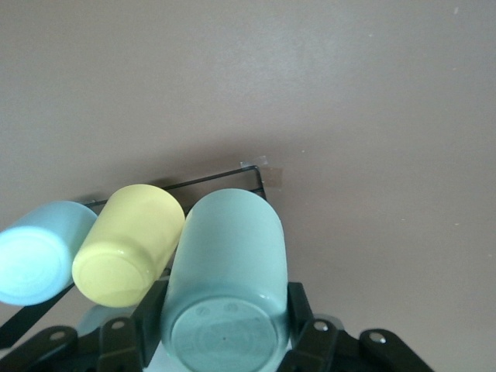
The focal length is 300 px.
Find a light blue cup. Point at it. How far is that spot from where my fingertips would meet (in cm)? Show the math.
Where the fingertips would meet: at (230, 296), depth: about 16.4 cm
Light blue cup: at (225, 325), depth: about 12.5 cm
Ahead = object depth - fingertip depth = 12.5 - 16.4 = -3.9 cm
Right of the fingertips: about 0.0 cm
Down from the fingertips: about -0.2 cm
Distance = sqrt(ahead^2 + right^2 + down^2) = sqrt((-3.9)^2 + 0.0^2 + (-0.2)^2) = 3.9 cm
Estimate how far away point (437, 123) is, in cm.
33.6
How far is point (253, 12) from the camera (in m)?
0.306
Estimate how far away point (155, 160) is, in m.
0.348
